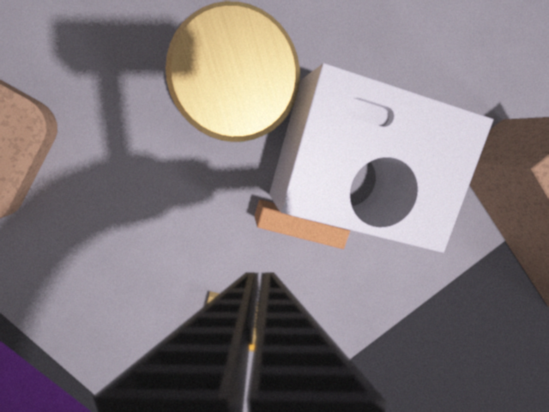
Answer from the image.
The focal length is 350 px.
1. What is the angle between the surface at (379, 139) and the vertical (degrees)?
90
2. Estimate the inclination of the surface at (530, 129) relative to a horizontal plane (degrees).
90
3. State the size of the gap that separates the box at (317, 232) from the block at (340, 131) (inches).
0.2
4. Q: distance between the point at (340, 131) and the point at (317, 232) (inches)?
3.0
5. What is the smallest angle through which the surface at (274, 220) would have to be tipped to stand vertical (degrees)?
90
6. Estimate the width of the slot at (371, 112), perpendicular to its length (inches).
0.5
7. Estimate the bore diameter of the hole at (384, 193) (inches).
1.7
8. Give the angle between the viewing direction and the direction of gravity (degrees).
14
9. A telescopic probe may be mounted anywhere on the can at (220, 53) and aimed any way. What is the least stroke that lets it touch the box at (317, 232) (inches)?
1.8
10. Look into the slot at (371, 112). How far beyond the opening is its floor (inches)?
0.3
